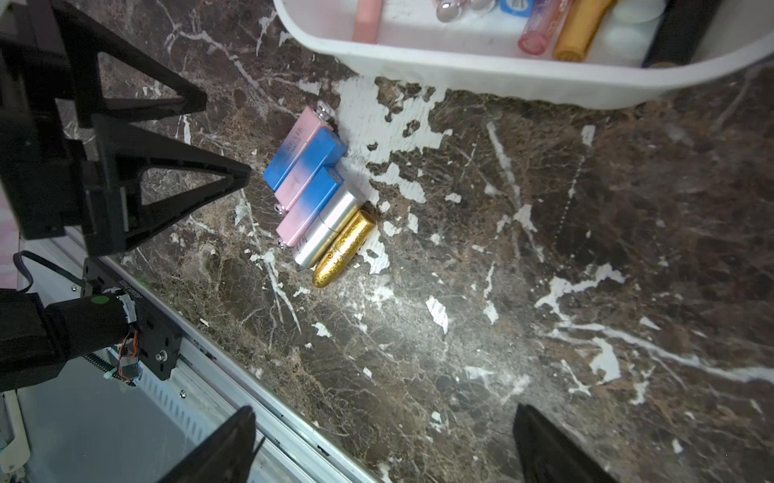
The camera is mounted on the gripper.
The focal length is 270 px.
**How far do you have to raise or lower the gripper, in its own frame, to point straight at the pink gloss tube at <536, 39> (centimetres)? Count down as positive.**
-12

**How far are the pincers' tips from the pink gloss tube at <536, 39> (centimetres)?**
19

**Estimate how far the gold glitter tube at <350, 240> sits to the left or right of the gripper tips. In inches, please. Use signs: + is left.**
1

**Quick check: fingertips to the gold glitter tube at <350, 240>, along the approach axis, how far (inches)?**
5

